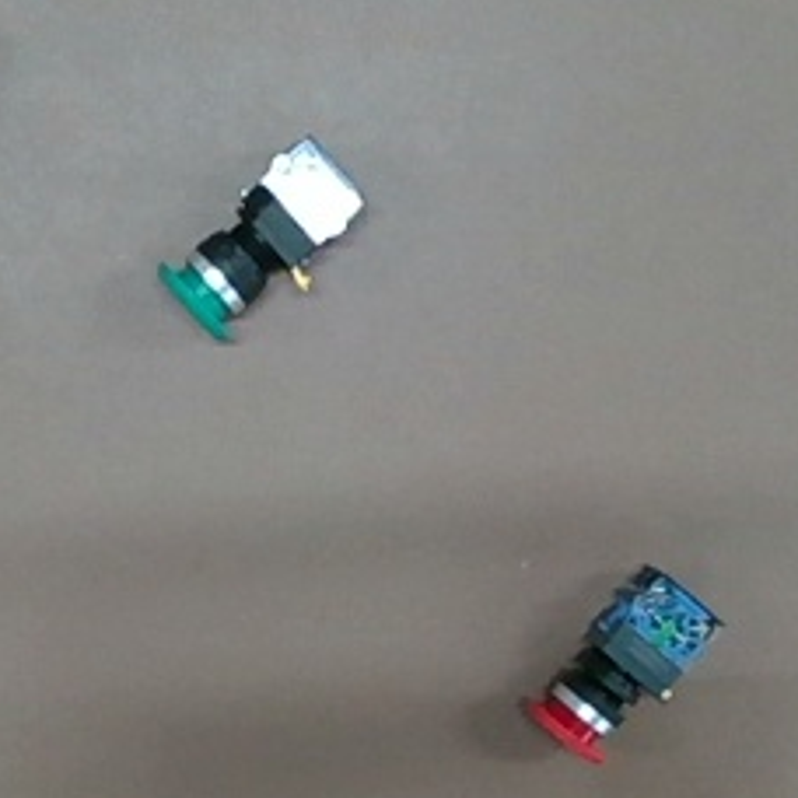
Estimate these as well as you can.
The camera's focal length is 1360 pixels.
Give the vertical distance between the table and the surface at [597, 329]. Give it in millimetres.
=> 0 mm.
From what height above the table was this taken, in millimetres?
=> 545 mm.
